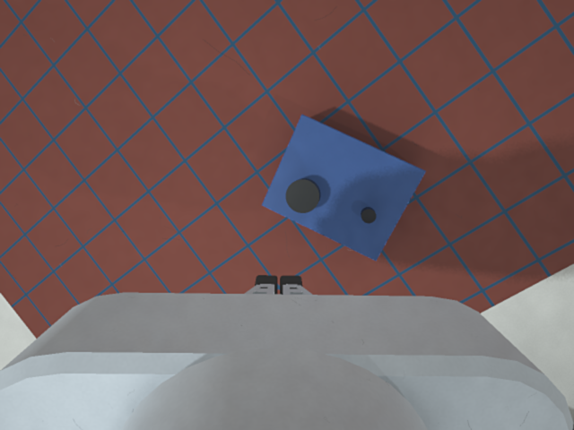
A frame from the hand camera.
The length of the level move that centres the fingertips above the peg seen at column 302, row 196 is 1.6 inches.
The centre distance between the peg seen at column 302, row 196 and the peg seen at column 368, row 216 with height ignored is 1.5 inches.
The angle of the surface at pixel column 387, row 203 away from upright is 90 deg.
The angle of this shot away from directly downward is 14 deg.
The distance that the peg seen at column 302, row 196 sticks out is 0.3 inches.
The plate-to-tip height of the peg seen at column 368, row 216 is 0.3 inches.
